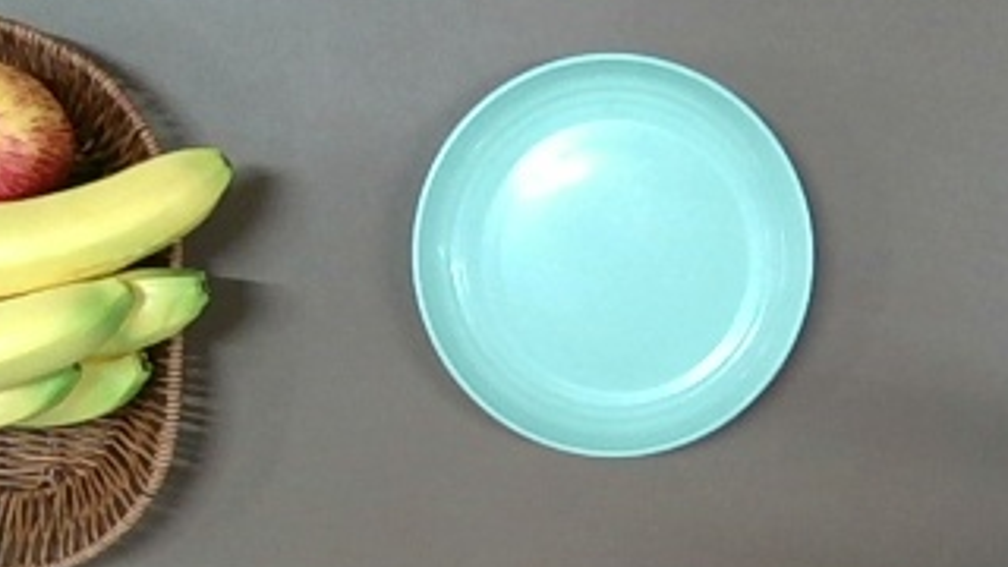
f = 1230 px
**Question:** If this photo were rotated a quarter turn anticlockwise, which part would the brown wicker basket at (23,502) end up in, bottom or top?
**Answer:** Bottom

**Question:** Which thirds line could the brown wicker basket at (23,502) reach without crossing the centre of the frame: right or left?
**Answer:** Left

